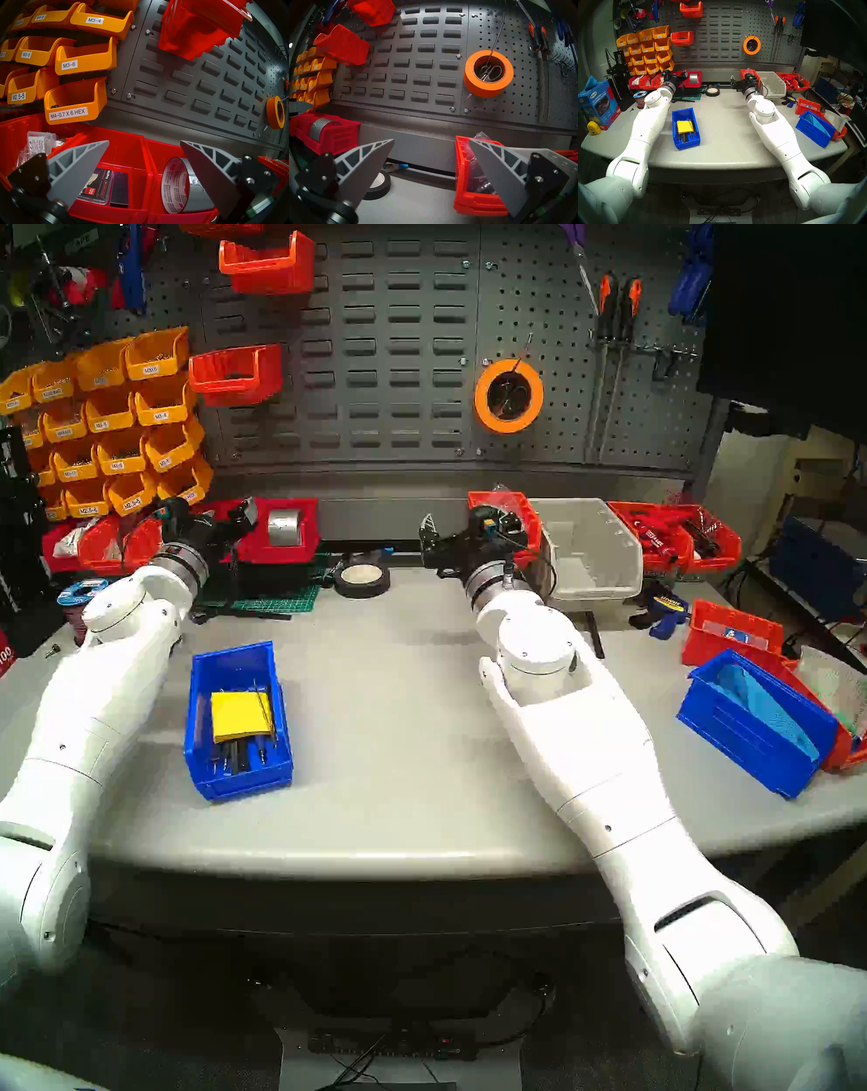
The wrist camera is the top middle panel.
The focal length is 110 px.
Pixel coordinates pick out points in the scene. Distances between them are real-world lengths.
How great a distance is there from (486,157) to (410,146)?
0.24 metres

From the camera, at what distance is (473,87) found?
0.25 m

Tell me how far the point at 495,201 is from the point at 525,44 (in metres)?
0.41

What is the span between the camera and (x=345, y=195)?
0.157 ft

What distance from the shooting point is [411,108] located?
325mm

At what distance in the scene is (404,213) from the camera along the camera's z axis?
7.84 inches

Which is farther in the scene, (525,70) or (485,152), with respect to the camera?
(525,70)

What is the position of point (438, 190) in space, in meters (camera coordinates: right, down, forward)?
(0.020, 0.228, 0.295)

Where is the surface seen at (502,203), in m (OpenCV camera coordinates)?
(0.087, 0.113, 0.107)

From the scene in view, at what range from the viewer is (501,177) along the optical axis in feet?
0.20

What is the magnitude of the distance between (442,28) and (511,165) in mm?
385

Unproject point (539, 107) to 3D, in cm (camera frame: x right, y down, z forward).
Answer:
(28.2, -0.9, 24.0)

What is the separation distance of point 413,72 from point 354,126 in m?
0.23

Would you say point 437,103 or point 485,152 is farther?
point 437,103

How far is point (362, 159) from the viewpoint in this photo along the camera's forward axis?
6.6cm

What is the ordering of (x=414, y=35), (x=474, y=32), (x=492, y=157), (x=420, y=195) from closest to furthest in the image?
1. (x=492, y=157)
2. (x=420, y=195)
3. (x=474, y=32)
4. (x=414, y=35)

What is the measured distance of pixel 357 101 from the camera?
36.1 centimetres

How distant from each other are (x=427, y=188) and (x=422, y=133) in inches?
7.07

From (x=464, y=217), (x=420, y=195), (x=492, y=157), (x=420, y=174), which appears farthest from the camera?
(x=420, y=174)

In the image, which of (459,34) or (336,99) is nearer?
(459,34)

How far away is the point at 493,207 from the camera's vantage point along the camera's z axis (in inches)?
4.22

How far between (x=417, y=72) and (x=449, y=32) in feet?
0.50

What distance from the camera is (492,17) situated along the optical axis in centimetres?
28.6
